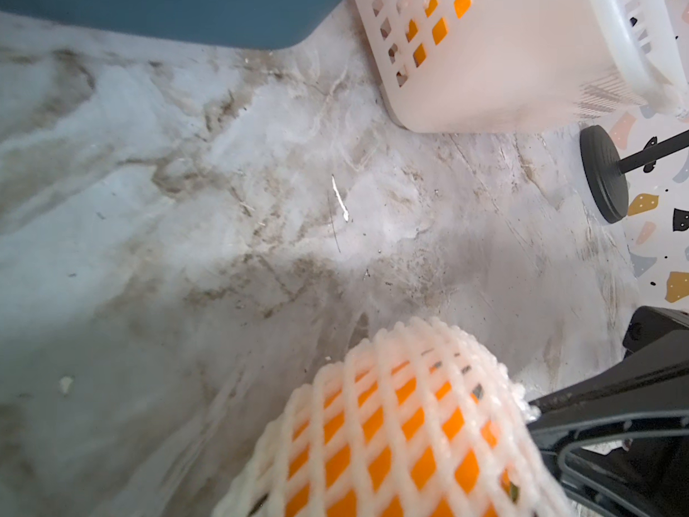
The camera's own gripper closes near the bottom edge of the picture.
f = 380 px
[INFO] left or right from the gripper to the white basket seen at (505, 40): right
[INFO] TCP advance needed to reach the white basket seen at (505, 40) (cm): 9.2
